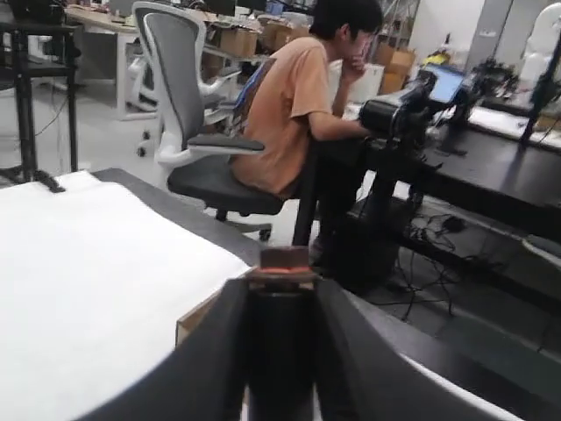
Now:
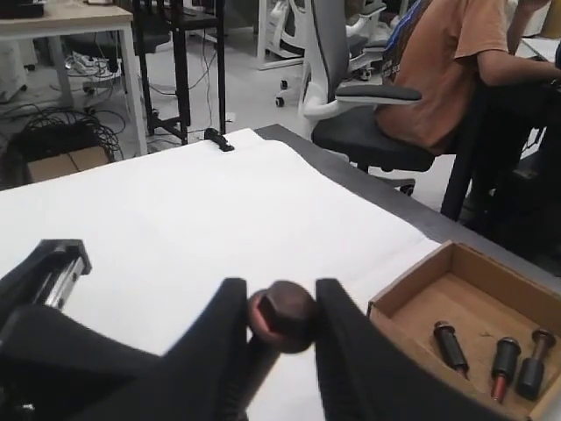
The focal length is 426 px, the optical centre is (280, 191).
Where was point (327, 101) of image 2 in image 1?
[181, 150]
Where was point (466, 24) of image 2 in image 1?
[298, 89]
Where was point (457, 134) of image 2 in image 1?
[299, 181]
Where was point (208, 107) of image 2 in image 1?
[58, 155]
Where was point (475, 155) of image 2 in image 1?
[314, 200]
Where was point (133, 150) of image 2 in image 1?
out of view
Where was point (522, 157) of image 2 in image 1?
[358, 200]
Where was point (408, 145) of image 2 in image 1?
[258, 192]
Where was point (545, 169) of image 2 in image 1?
[372, 212]
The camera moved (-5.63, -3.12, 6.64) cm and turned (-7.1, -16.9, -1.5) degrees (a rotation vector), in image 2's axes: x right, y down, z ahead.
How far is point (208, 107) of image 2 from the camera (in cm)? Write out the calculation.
Match in image 1: (58, 155)
Lens distortion: small
Corrected for the turn = (58, 155) rotated by (7.1, 16.9, 1.5) degrees = (199, 103)
Parallax in x = 199 - 208 = -9 px, too small to triangulate
Depth by eye ≈ 286.9 cm
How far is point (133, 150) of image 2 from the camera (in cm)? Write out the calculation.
Match in image 1: out of view, so can't triangulate
Depth by eye ≈ 233.3 cm
